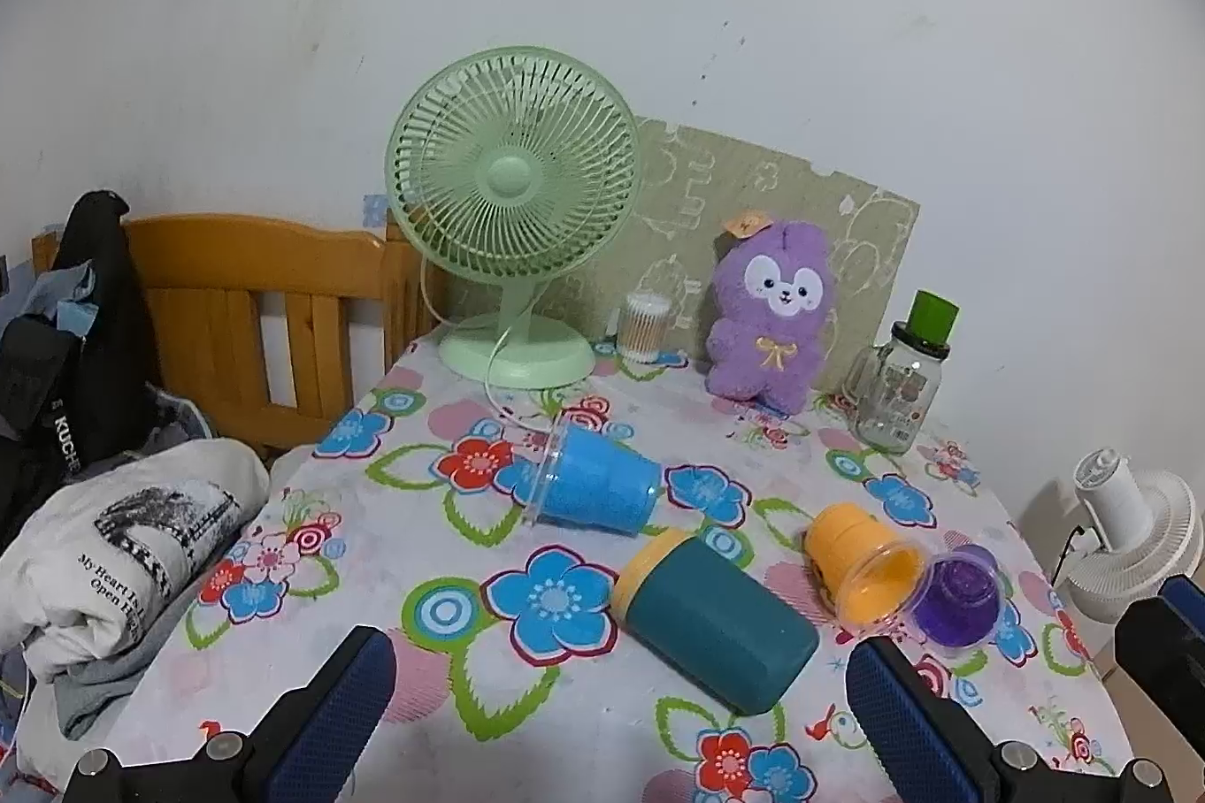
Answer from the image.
Teleop here, how wide is the blue cup at (600, 483) so I can set the jaws?
[A] 0.134 m [B] 0.079 m [C] 0.047 m [D] 0.227 m
[B]
Depth estimate for the blue cup at (600, 483), please.
[A] 0.574 m [B] 0.351 m
[B]
Would you say the orange cup at (840, 543) or the purple plush toy at (771, 283) is farther from the camera?
[A] the purple plush toy [B] the orange cup
[A]
Kindly provide the distance between the blue cup at (600, 483) and the orange cup at (840, 543).
[A] 0.168 m [B] 0.365 m
[A]
